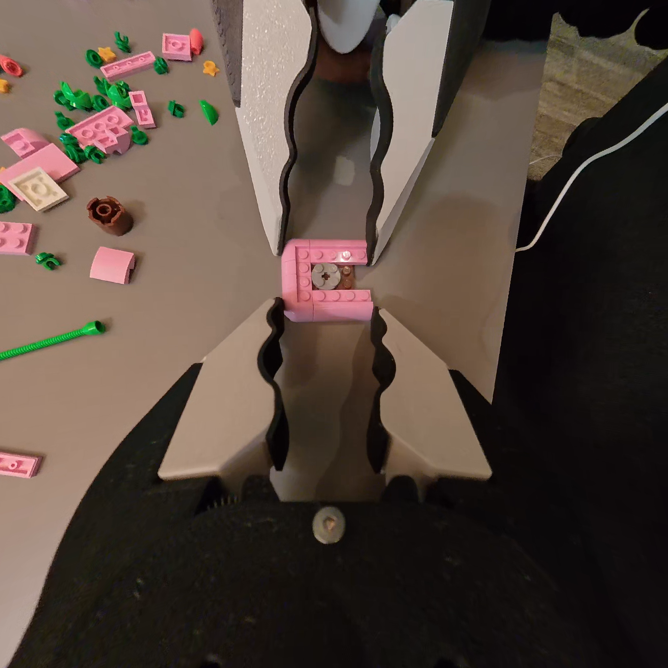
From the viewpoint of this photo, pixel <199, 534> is 4.9 cm away.
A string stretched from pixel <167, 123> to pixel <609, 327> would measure 26.2 cm.
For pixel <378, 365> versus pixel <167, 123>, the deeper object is pixel <167, 123>.
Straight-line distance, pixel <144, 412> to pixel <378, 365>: 11.1 cm.
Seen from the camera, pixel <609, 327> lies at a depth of 13.1 cm.
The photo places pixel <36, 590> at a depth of 11.2 cm.
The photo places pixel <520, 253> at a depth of 18.6 cm.
